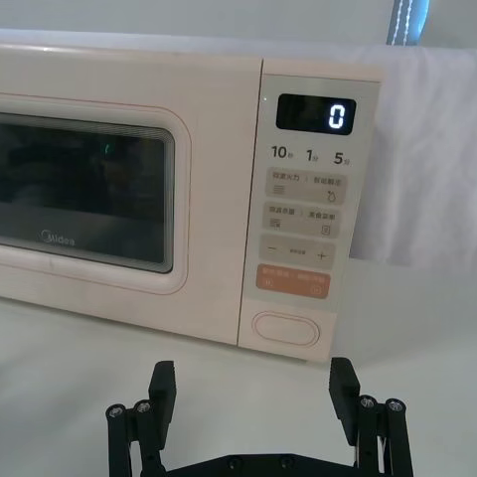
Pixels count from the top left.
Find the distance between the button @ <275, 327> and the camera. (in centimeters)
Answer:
about 34 centimeters
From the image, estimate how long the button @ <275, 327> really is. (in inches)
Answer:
about 2 inches
